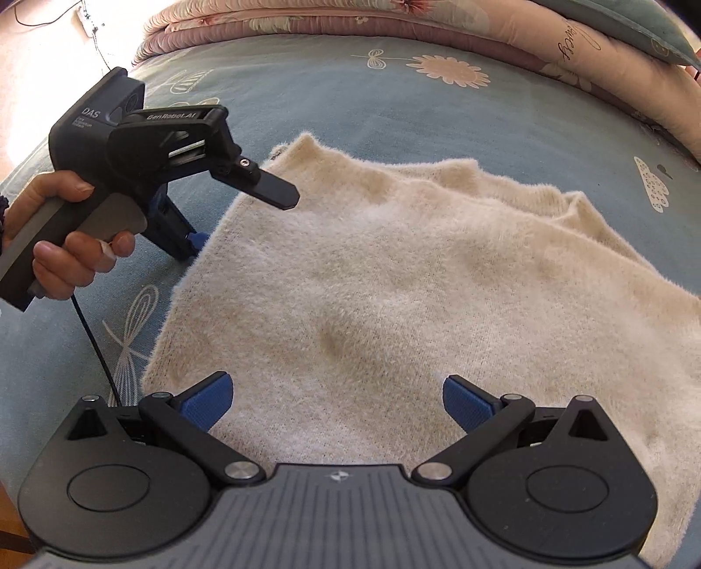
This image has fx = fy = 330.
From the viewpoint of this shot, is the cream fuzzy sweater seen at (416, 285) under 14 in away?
Yes
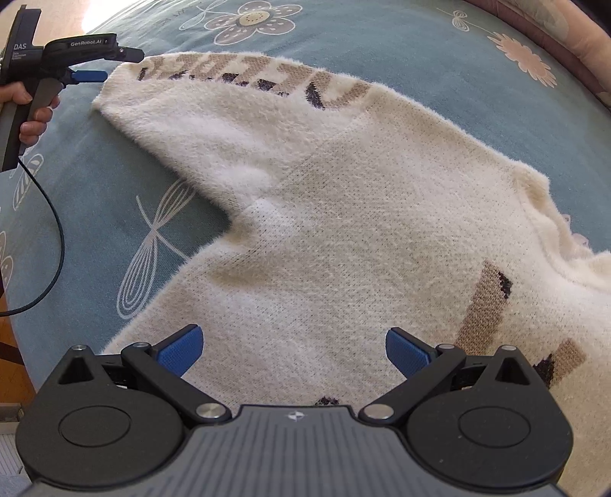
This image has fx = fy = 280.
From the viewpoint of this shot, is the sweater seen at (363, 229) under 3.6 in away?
No
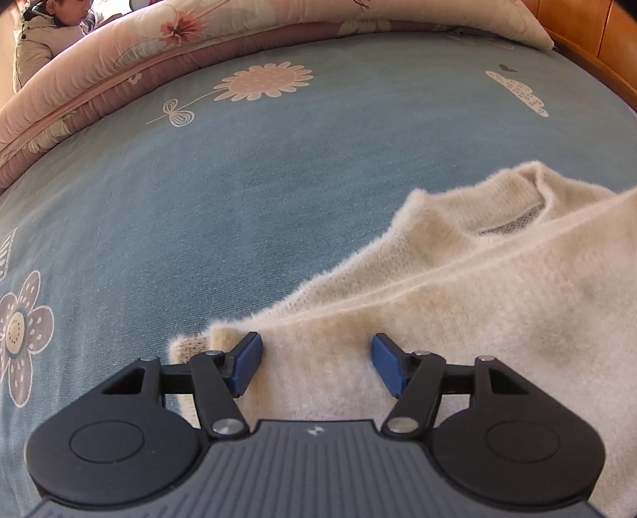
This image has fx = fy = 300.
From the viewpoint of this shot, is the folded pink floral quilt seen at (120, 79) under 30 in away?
Yes
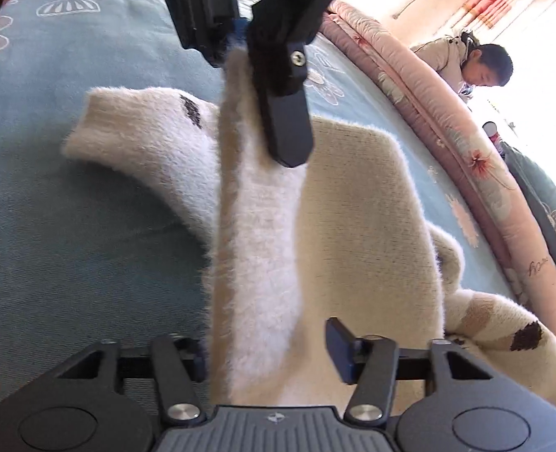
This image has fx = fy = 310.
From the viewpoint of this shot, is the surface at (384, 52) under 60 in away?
Yes
